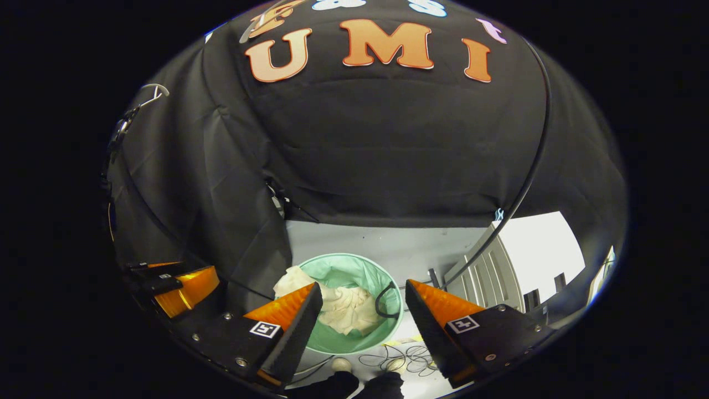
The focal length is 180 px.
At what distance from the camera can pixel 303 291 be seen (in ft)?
0.42

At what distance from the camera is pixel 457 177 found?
91.6 centimetres

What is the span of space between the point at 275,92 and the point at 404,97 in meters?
0.60

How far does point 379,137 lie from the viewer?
789 millimetres

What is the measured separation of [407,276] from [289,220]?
1.09 metres

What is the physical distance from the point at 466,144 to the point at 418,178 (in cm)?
35.8

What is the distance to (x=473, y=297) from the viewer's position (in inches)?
20.83

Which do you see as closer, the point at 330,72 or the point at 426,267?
the point at 330,72

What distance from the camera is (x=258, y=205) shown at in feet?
3.25

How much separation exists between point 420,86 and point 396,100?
134 mm

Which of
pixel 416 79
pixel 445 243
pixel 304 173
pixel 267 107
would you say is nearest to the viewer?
pixel 416 79

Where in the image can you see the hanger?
(150, 94)

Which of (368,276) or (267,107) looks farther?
(267,107)

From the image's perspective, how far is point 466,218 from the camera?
119.3 cm

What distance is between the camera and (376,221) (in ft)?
4.30

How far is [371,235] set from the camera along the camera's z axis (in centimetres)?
130.7

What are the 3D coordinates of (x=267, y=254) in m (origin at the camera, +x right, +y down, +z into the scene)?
(-0.599, 0.388, 1.034)

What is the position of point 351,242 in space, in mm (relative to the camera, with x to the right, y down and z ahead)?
(-39, 326, 1279)
